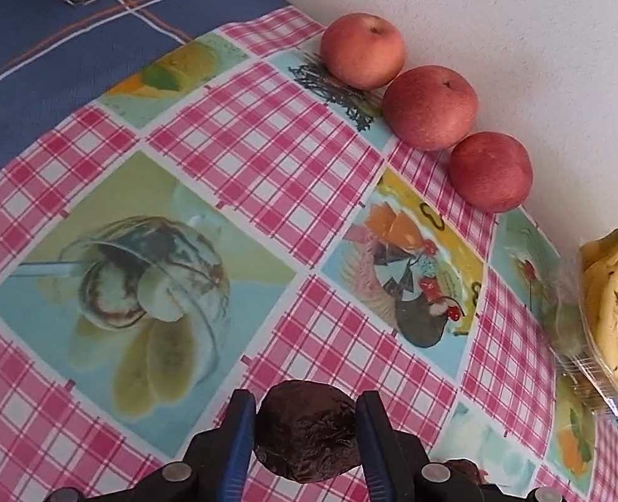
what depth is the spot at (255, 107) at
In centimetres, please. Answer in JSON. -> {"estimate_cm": 23.9}
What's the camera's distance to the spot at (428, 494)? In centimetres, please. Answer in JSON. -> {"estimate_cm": 6.4}
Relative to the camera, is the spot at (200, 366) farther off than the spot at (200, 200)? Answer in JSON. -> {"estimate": false}
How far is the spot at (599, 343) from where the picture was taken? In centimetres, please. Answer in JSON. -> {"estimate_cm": 24.4}
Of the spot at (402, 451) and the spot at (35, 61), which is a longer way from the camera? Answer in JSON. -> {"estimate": "spot at (35, 61)"}
